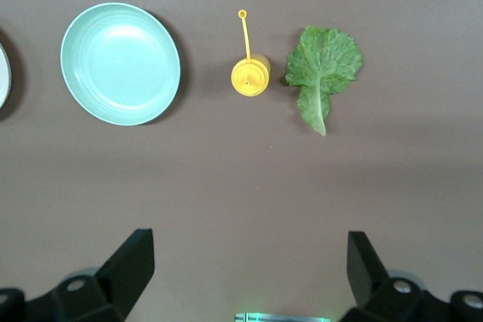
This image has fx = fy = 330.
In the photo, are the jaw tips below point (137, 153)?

Yes.

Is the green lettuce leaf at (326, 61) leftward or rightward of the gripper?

Right.

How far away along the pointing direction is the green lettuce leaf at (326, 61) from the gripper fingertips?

380 millimeters.

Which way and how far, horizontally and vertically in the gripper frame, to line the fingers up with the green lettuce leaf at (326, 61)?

Right 95 millimeters; up 108 millimeters.

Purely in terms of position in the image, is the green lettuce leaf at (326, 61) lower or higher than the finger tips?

Higher.

